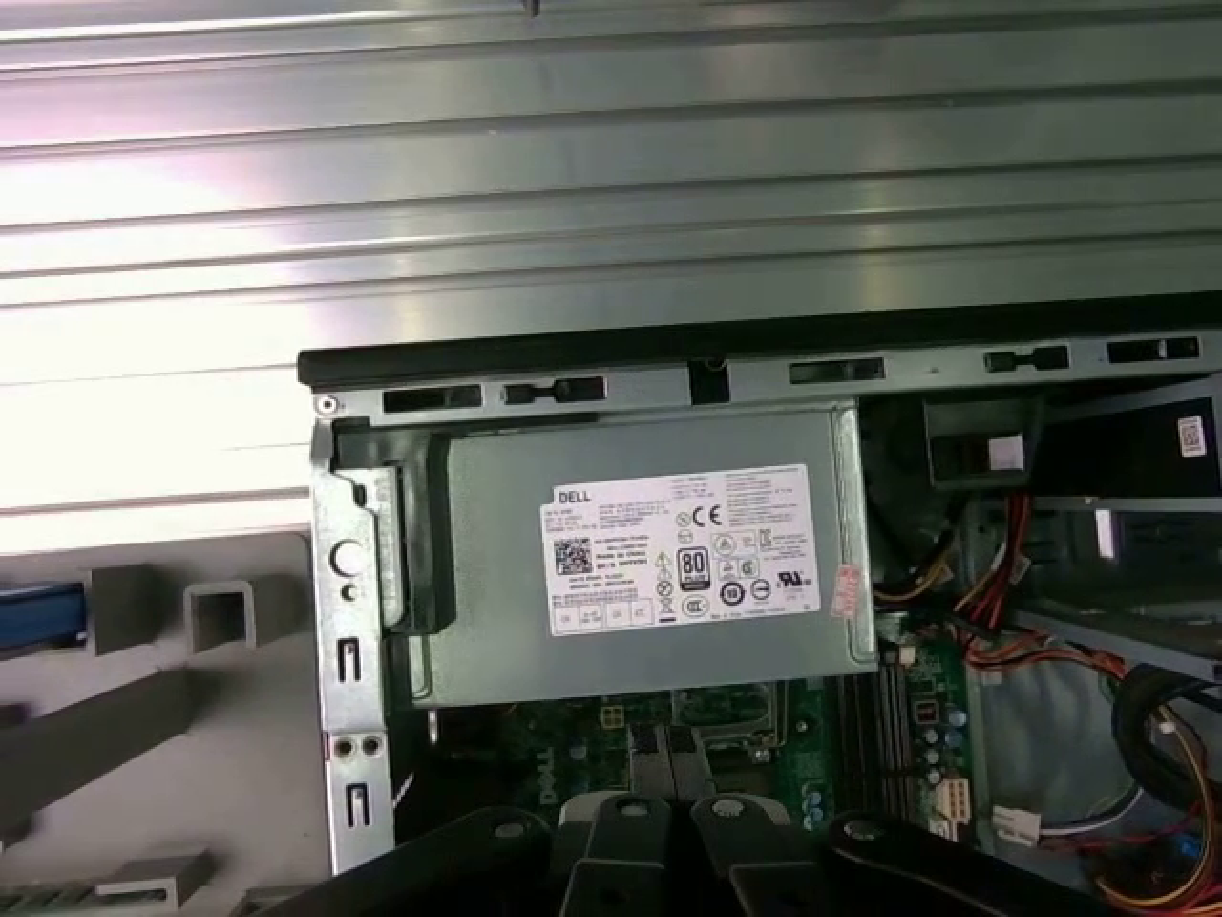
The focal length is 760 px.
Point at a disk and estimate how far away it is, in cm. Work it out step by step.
Position in the image: (39, 616)
Edge pixels: (38, 585), (45, 647)
Size in the image = √((45 - 38)² + (647 - 585)²) = 62 px
Real size ≈ 2.6 cm
Depth = focal length × real size / size in the image = 760 × 2.6 / 62 = 31.9 cm
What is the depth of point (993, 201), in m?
0.387
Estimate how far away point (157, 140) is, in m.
0.378
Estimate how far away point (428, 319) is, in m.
0.377
